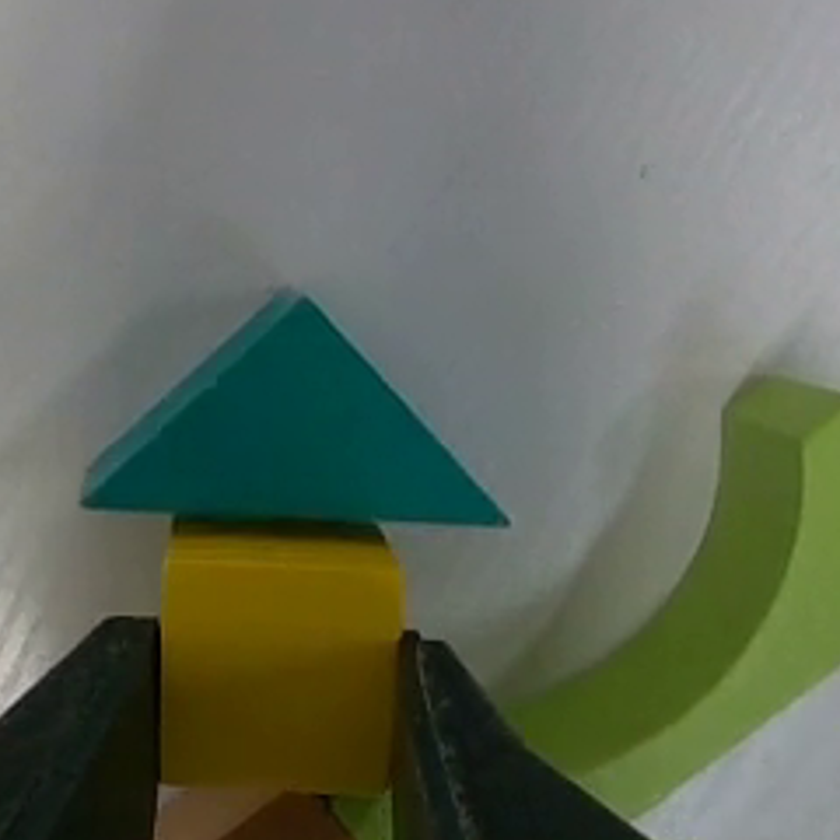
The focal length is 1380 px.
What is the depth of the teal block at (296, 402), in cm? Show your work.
Physical size ≈ 2.3 cm
Endpoints: (293, 518), (299, 298)
Size in the image = √((299 − 293)² + (518 − 298)²) = 220 px
Depth = focal length × physical size ÷ size in the image = 1380 × 2.3 ÷ 220 = 14.4 cm
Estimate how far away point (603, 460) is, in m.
0.175
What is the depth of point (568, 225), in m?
0.169
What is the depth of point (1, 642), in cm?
17.3
